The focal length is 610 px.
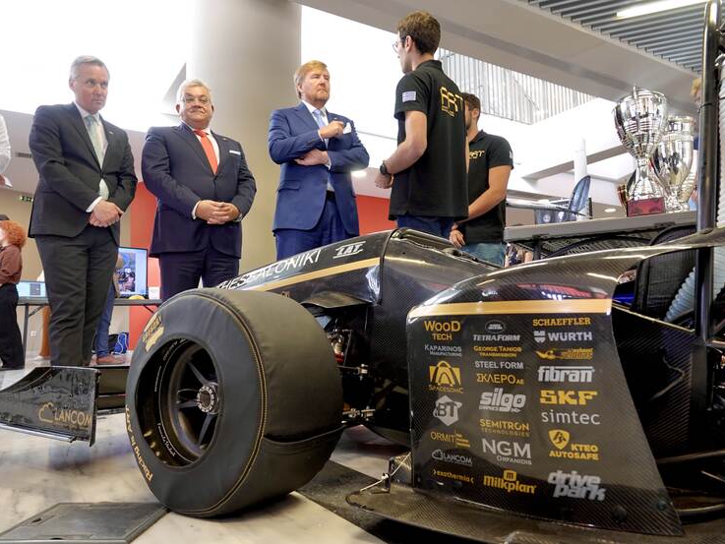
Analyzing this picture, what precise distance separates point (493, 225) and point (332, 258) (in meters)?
1.53

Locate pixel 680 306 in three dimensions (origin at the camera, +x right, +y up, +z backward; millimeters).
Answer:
(680, -74, -1285)

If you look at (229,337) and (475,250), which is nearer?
(229,337)

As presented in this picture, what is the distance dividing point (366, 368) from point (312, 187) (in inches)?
51.4

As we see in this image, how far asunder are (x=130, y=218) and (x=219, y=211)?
9798 mm

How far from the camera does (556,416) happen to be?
1.15 m

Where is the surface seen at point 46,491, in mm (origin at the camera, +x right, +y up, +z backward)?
(-913, -635, -1773)

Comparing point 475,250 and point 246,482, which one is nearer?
point 246,482

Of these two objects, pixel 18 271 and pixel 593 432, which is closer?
pixel 593 432

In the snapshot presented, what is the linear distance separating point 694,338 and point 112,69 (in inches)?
370

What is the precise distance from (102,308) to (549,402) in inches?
99.4

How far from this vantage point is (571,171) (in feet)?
45.0

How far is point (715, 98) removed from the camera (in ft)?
4.17

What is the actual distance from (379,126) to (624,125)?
8.83 meters

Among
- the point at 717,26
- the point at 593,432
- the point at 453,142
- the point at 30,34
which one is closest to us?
the point at 593,432

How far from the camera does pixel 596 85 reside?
848 cm

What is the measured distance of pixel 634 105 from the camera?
231 cm

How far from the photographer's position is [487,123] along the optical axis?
12.2 metres

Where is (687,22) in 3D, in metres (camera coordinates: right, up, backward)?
(3.90, 3.00, -7.22)

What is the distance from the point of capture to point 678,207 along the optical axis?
2.23 m

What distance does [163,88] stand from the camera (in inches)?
358

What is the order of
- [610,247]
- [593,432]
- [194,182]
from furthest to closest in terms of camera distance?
[194,182], [610,247], [593,432]

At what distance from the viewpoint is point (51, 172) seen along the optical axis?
114 inches
